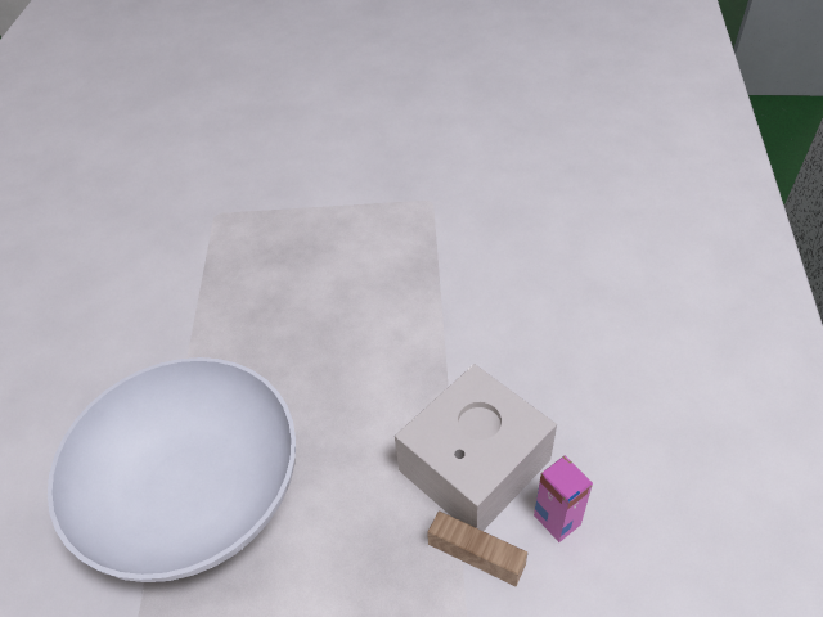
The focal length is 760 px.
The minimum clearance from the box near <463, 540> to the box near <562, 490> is 0.03 m.
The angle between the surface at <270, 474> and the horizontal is 38 degrees.
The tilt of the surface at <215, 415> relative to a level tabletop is 33 degrees.
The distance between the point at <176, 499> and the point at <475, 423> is 0.21 m.
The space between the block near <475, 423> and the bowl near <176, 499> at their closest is 0.06 m.
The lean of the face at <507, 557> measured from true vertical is 90 degrees.
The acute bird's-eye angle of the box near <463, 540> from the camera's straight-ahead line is 59 degrees.
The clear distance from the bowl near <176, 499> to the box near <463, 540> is 0.09 m.
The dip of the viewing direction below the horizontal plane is 50 degrees.
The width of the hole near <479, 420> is 0.03 m.
